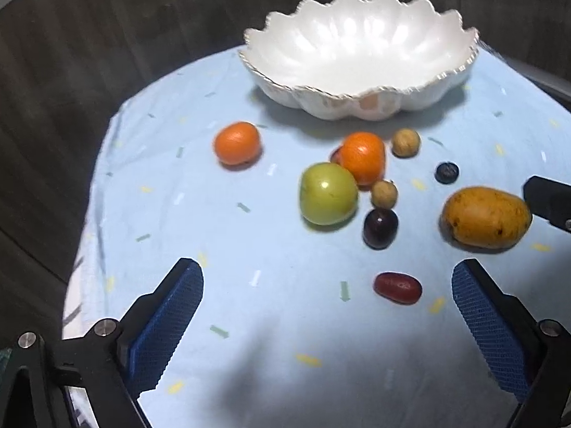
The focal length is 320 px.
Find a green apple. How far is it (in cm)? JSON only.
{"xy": [329, 192], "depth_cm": 22.8}
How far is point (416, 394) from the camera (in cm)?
15.5
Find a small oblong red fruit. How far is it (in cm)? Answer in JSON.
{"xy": [401, 289], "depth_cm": 19.7}
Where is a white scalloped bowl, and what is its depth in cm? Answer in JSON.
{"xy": [372, 59], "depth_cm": 41.7}
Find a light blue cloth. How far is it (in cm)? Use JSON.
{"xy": [323, 392], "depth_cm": 16.4}
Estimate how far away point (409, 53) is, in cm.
41.3
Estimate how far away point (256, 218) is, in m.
0.266
